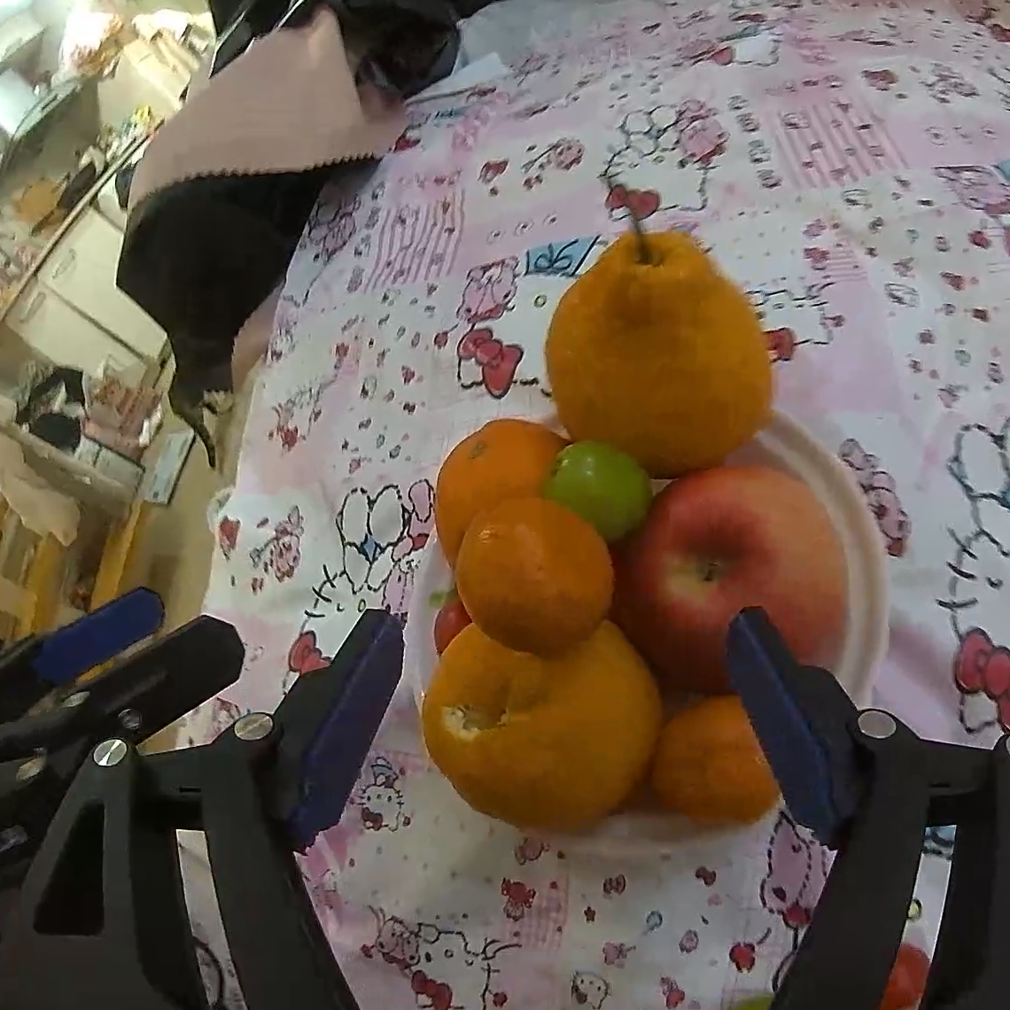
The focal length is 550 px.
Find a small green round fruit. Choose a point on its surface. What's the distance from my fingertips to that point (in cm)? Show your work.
Where the fingertips would meet: pixel (567, 625), depth ~ 12.9 cm
Small green round fruit: pixel (593, 479), depth ~ 16.8 cm
Forward = object depth - fingertip depth = 16.8 - 12.9 = 3.9 cm
Right of the fingertips ~ 0.8 cm
Down from the fingertips ~ -3.5 cm
Total distance = sqrt(forward**2 + right**2 + down**2) = sqrt(3.9**2 + 0.8**2 + (-3.5)**2) = 5.3 cm
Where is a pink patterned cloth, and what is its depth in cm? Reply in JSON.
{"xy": [907, 87], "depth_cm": 27.1}
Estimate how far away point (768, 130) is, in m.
0.318
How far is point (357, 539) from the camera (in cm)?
29.9
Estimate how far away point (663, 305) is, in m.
0.152
